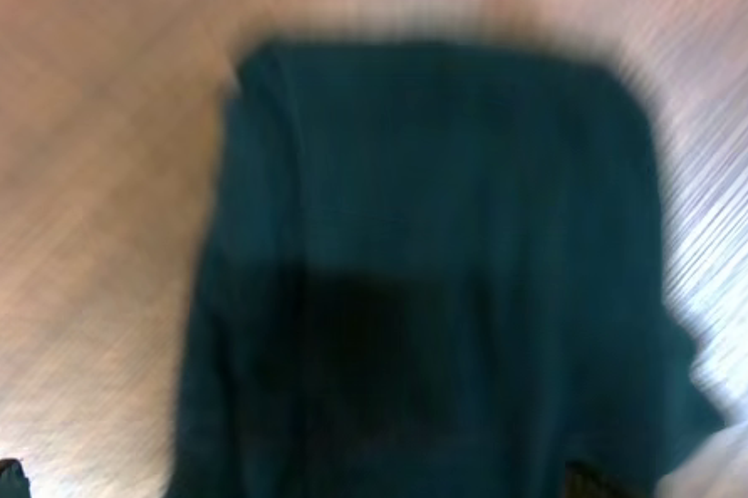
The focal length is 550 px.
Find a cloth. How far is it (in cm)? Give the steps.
Pixel: (440, 349)
Edges: (193, 293), (690, 362)
Apparent size = sqrt((690 - 193)**2 + (362 - 293)**2) = 502 px
Real size ~ 16.8 cm
Distance = focal length * real size / apparent size = 550 * 16.8 / 502 = 18.4 cm
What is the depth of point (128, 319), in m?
0.167
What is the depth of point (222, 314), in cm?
16.9
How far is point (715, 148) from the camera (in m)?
0.192
